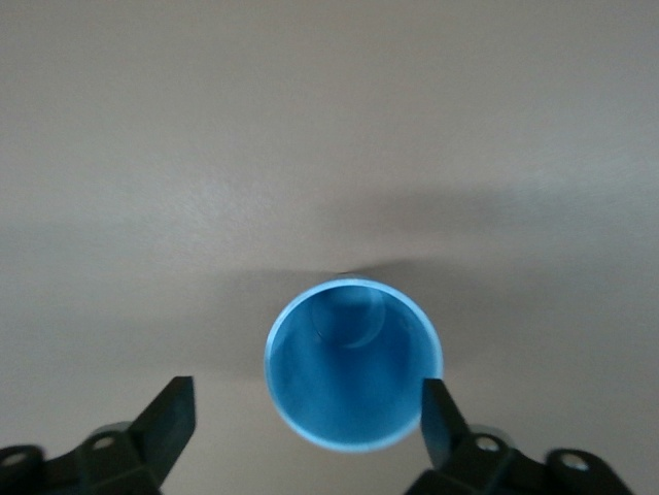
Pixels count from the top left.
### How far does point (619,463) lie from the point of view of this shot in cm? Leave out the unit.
29

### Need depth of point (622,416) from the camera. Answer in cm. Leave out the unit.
29

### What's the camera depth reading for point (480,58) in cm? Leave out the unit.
26

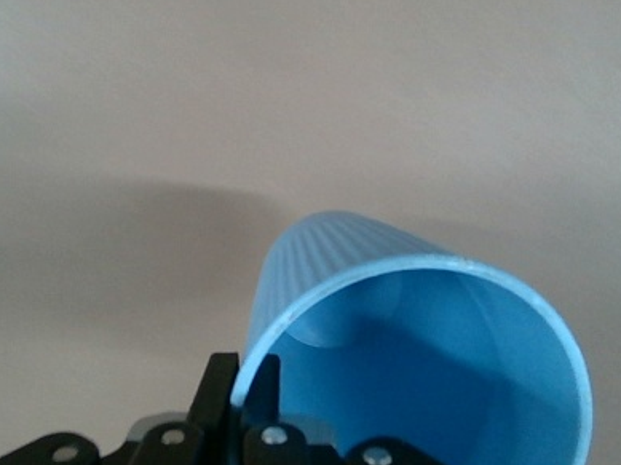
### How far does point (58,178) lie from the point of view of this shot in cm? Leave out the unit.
29

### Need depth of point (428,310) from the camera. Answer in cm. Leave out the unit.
23

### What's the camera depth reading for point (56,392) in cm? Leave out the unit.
31

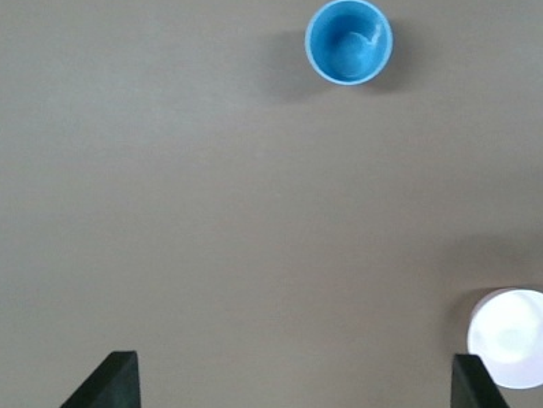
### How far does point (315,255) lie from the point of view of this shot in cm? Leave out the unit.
64

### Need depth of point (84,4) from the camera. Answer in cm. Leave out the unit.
63

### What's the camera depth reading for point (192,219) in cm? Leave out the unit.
65

